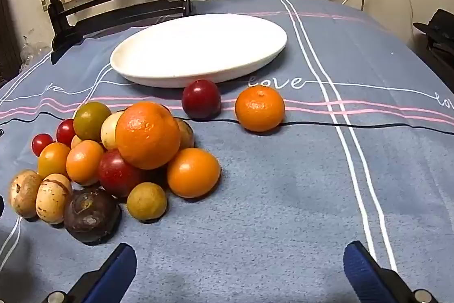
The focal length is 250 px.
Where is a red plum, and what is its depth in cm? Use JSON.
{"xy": [201, 99], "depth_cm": 22.6}
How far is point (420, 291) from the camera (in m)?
0.063
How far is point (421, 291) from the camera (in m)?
0.063
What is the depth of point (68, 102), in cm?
29.0
